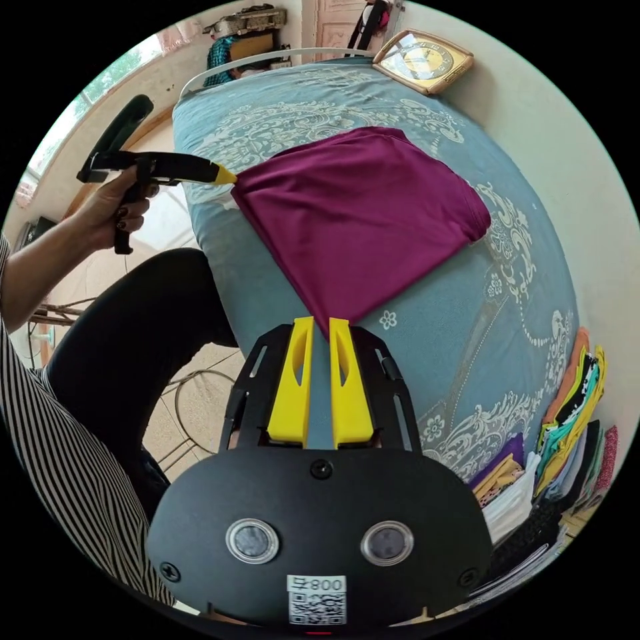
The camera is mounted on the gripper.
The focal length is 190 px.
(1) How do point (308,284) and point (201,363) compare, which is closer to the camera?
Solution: Point (308,284)
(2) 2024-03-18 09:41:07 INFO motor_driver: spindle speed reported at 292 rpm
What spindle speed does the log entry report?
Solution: 292 rpm
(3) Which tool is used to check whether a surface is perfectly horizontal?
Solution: A spirit level
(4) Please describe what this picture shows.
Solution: A fisheye view shows a person using hand-held grippers with yellow tips to handle a folded piece of fabric on a patterned bed, with stacks of folded cloth nearby.
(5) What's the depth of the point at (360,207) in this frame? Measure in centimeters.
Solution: 25.9 centimetres
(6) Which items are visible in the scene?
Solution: Grippers, fabric, a bed, a clock, folded clothes
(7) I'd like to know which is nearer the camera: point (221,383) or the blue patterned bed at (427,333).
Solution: The blue patterned bed at (427,333)
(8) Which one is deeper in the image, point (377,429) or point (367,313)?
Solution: Point (367,313)
